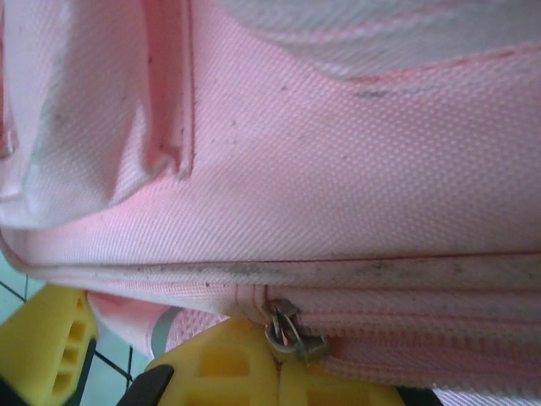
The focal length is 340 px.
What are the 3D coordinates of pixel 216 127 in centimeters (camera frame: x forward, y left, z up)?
(7.0, 1.1, 1.7)

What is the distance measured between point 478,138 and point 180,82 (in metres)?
0.058

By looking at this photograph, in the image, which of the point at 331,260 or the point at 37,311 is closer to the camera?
the point at 331,260

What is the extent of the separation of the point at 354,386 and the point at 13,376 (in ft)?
0.583

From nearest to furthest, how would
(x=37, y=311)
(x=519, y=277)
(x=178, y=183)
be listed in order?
(x=519, y=277) < (x=178, y=183) < (x=37, y=311)

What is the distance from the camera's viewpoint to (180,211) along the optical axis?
7.5cm

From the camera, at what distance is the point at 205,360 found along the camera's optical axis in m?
0.068

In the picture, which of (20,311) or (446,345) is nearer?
(446,345)

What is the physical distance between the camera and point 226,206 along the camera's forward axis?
0.226ft

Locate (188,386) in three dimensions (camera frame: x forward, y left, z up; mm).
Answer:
(60, 15, -33)

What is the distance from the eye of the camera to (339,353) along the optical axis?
0.065 meters

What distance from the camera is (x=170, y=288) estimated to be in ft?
0.274

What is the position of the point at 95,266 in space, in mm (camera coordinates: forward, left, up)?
(105, 55, -19)

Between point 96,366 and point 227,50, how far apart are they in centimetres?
27.5

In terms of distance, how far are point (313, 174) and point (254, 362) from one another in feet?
0.127

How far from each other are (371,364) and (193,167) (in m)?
0.053

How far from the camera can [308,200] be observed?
0.062 m

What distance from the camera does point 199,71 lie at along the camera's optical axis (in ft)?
0.232

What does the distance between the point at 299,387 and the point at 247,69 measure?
0.196 ft

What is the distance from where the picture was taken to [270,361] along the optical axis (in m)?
0.067

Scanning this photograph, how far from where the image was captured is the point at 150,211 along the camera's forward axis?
0.081 meters

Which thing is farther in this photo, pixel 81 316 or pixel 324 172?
pixel 81 316

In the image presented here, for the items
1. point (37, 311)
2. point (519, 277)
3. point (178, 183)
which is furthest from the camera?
point (37, 311)
